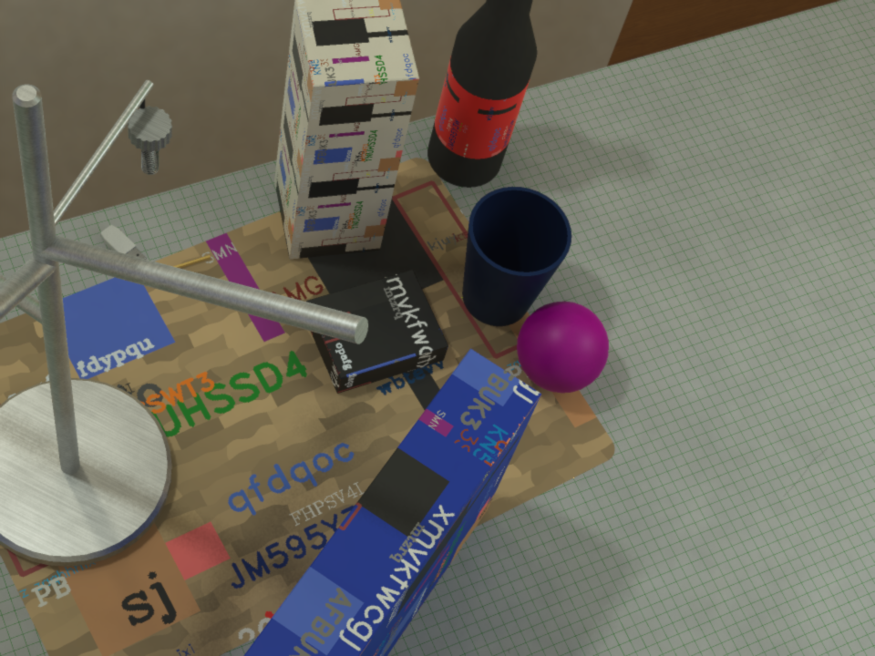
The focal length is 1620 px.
From the lens, the ball at <562, 347> is about 114.1cm away.
The depth of the plug at <119, 241> is 119.0cm.
The box at <343, 124> appears at a camera distance of 107.0cm.
Of the spot at pixel <633, 462> and the bolt at <149, 135>, the one with the larger depth is the spot at pixel <633, 462>.
From the lens, the spot at pixel <165, 218> is about 121.4cm away.
The distance between the lens and the spot at pixel <597, 536> is 114.4cm.
